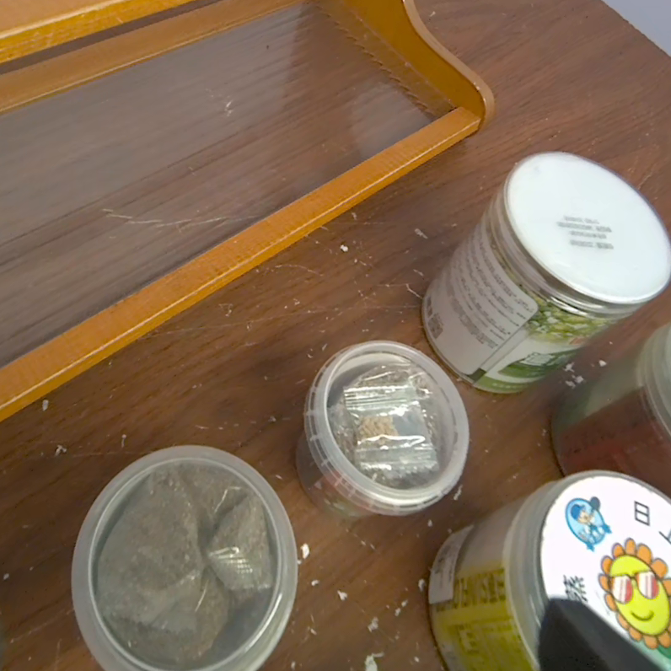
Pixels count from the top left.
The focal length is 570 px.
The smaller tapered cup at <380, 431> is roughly 7.2 cm across.
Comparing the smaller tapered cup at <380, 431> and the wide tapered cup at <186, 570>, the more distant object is the smaller tapered cup.
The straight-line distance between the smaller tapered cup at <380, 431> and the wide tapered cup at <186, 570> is 9.4 cm.
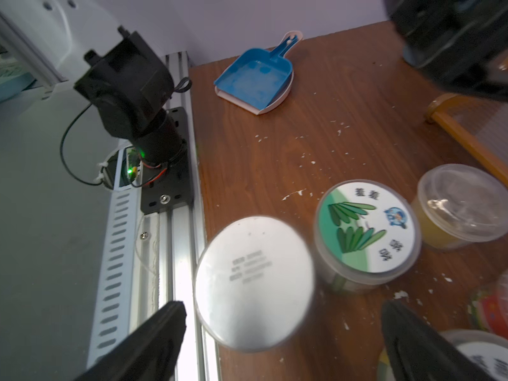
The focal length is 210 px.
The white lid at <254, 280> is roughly 8.1 cm across.
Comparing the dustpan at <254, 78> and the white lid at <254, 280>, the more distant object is the dustpan.
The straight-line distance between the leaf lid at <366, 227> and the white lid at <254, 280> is 10.1 cm.
